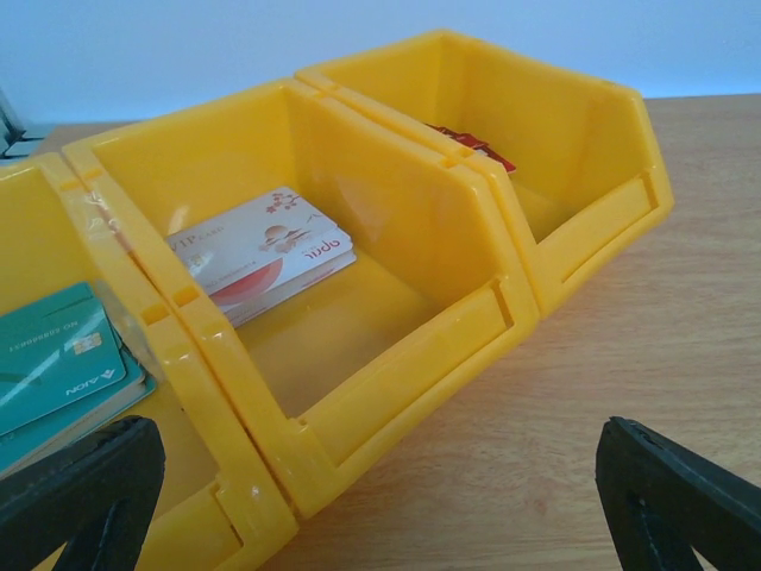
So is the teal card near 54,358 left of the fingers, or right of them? The answer is left.
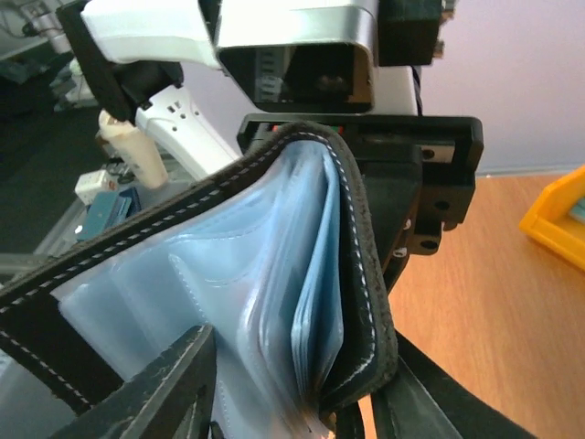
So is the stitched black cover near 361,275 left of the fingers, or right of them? The answer is right.
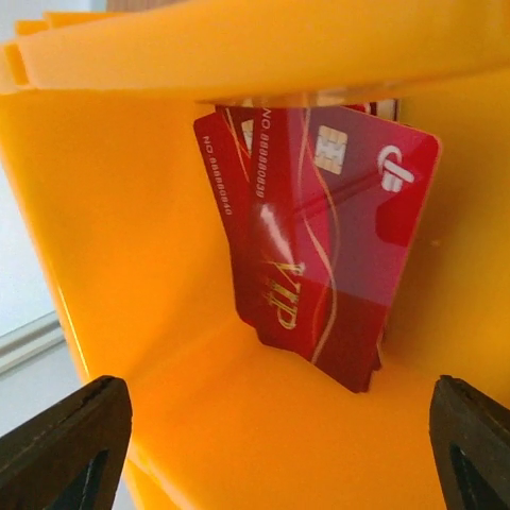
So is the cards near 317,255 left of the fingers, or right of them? The answer is right.
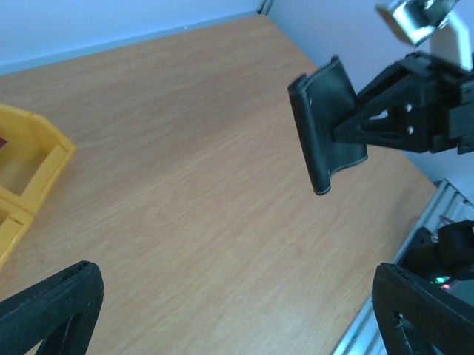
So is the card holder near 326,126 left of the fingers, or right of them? The answer is right.
